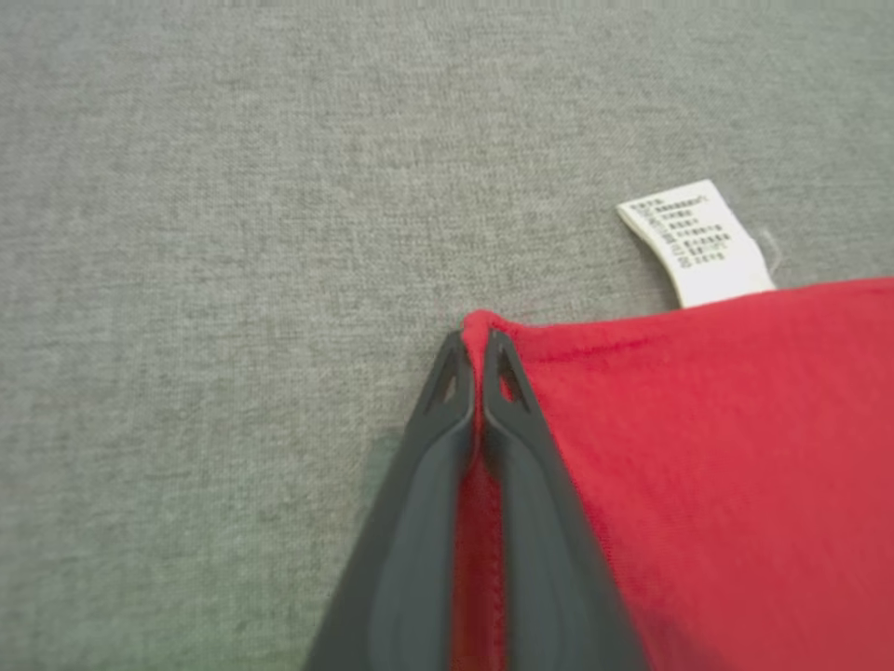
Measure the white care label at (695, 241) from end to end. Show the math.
True size ≈ 3.0 cm
Endpoints: (662, 192), (733, 296)
Size in the image = √((733 - 662)² + (296 - 192)²) = 126 px
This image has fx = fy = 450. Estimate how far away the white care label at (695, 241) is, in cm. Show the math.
Distance = focal length × true size / size in the image = 450 × 3.0 / 126 = 10.7 cm
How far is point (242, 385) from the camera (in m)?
0.09
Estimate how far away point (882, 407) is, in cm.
9.4
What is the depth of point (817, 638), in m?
0.08
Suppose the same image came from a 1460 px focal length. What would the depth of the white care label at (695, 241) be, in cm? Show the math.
Distance = focal length × true size / size in the image = 1460 × 3.0 / 126 = 34.8 cm
